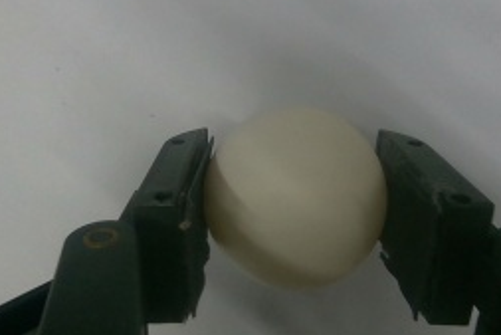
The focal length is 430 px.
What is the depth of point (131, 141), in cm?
12.9
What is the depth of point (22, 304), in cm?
6.6
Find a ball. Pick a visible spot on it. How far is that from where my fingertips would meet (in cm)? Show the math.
Where the fingertips would meet: at (282, 167), depth ≈ 11.2 cm
Ball: at (294, 199), depth ≈ 8.2 cm
Forward = object depth - fingertip depth = 8.2 - 11.2 = -3.0 cm
Right of the fingertips ≈ 0.0 cm
Down from the fingertips ≈ 0.4 cm
Total distance = sqrt(forward^2 + right^2 + down^2) = sqrt((-3.0)^2 + 0.0^2 + 0.4^2) = 3.0 cm
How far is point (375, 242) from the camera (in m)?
0.090
